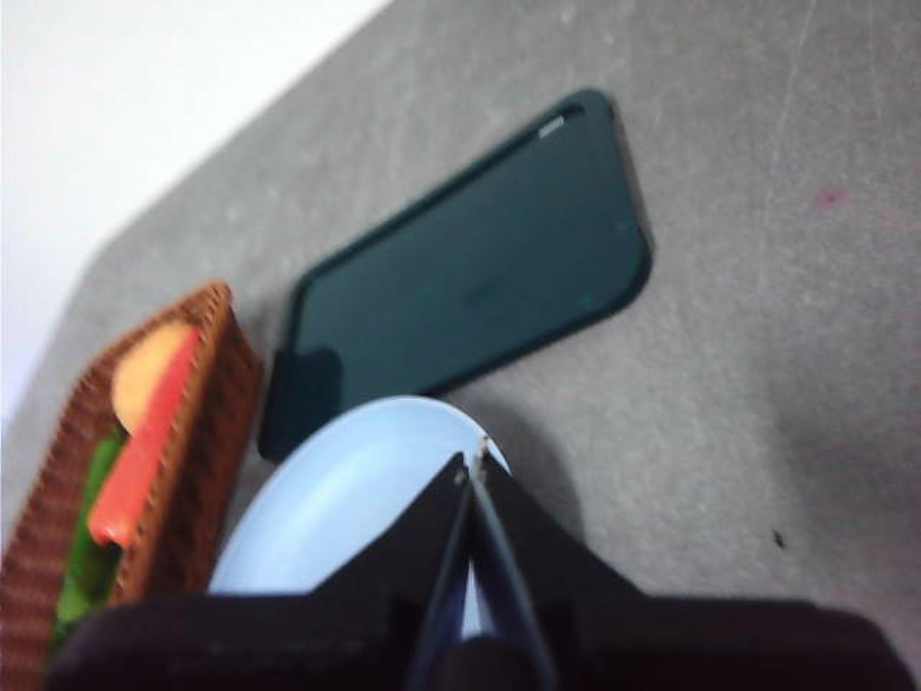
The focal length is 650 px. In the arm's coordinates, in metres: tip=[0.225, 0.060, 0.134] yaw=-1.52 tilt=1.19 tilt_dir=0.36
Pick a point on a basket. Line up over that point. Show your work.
Basket: at (170, 557)
Going straight down, the gripper lands at: (717, 660)
Error right in the picture ≈ -0.265 m
Error up in the picture ≈ 0.083 m
Picture right, in the arm's axes = (cos(yaw), sin(yaw)) = (cos(-1.52), sin(-1.52)) = (0.051, -0.999)
Picture up, in the arm's axes = (-sin(yaw), cos(yaw)) = (0.999, 0.051)
Move = error right × picture right + error up × picture up = -0.265 × (0.051, -0.999) + 0.083 × (0.999, 0.051) = (0.069, 0.269) m
Goal = tip + move = (0.225, 0.060) + (0.069, 0.269) = (0.294, 0.329) m
Distance to move = √(0.069² + 0.269²) = 0.278 m
Lined up to begin with (within 0.02 m)? 0.278 ≥ 0.02, so no
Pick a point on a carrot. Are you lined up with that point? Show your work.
Carrot: at (117, 511)
Going straight down, the gripper lands at: (717, 660)
Error right in the picture ≈ -0.277 m
Error up in the picture ≈ 0.100 m
Picture right, in the arm's axes = (cos(yaw), sin(yaw)) = (cos(-1.52), sin(-1.52)) = (0.051, -0.999)
Picture up, in the arm's axes = (-sin(yaw), cos(yaw)) = (0.999, 0.051)
Move = error right × picture right + error up × picture up = -0.277 × (0.051, -0.999) + 0.100 × (0.999, 0.051) = (0.086, 0.282) m
Goal = tip + move = (0.225, 0.060) + (0.086, 0.282) = (0.311, 0.342) m
Distance to move = √(0.086² + 0.282²) = 0.295 m
Lined up (within 0.02 m)? 0.295 ≥ 0.02, so no
